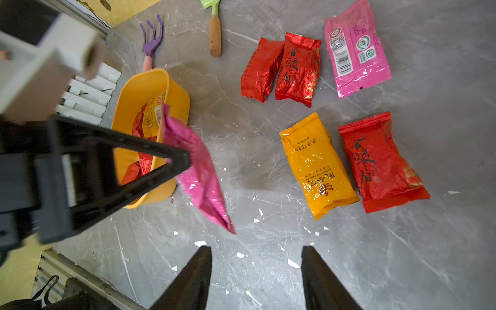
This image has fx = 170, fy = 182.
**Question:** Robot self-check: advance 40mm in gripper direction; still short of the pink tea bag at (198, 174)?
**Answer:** yes

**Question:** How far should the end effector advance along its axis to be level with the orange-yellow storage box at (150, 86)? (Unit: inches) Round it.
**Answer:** 13in

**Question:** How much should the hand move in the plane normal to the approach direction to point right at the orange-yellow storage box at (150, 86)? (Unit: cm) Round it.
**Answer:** left: 23cm; up: 5cm

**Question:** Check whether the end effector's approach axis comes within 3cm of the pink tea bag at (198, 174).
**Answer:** no

